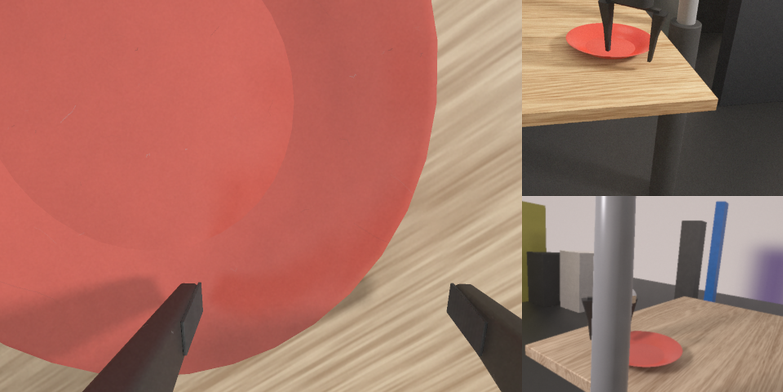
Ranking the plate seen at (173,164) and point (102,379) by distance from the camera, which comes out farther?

The plate seen at (173,164), it's more distant.

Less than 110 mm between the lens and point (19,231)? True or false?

False.

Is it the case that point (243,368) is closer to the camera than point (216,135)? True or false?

False.

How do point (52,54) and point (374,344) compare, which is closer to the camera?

Point (52,54) is in front.

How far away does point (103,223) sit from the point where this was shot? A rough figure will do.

Around 154 mm.

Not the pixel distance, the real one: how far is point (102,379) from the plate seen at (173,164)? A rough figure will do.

About 82 mm, straight-line.

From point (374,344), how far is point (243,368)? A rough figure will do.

~62 mm

